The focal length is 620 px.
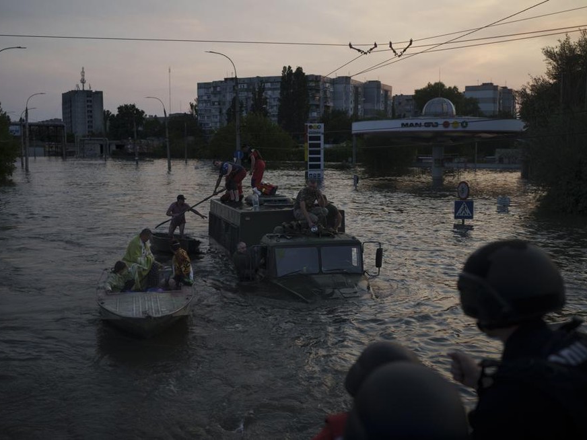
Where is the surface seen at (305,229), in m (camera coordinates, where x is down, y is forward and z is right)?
(0.21, 14.56, 0.29)

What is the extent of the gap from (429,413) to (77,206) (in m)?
38.0

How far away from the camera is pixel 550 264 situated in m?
2.40

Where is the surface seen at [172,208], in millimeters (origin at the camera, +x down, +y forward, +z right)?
(-385, 21375, -4191)

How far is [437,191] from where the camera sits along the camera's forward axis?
5184cm

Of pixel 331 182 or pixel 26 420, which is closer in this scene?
pixel 26 420

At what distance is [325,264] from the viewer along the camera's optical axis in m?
13.7

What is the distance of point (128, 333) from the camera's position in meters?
11.6

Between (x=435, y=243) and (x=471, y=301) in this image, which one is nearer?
(x=471, y=301)

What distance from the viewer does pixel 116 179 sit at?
64423mm

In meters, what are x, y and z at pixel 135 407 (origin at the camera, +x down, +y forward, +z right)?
(2.72, 8.94, -2.29)

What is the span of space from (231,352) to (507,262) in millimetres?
9376

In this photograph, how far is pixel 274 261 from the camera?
13.6 meters

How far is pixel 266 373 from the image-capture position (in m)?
10.1

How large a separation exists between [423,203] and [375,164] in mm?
37116

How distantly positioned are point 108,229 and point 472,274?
90.2 ft

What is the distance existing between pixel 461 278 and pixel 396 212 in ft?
108

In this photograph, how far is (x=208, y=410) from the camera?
8788 mm

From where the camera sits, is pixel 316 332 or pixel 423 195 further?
pixel 423 195

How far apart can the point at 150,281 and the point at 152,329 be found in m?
2.61

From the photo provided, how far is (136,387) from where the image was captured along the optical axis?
967cm

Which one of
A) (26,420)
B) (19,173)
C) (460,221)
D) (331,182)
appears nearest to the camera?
(26,420)

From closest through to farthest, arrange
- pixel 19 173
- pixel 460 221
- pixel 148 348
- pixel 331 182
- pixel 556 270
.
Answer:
pixel 556 270
pixel 148 348
pixel 460 221
pixel 331 182
pixel 19 173
